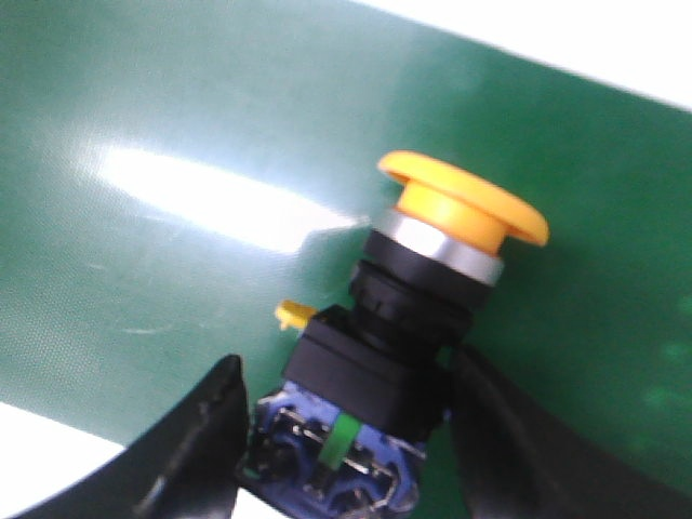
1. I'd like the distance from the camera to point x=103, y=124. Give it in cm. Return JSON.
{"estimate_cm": 16.5}
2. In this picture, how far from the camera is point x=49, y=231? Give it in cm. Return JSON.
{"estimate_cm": 16.6}
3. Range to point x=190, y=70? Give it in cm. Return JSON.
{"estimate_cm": 16.3}
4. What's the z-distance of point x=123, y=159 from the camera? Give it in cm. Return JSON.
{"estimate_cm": 16.5}
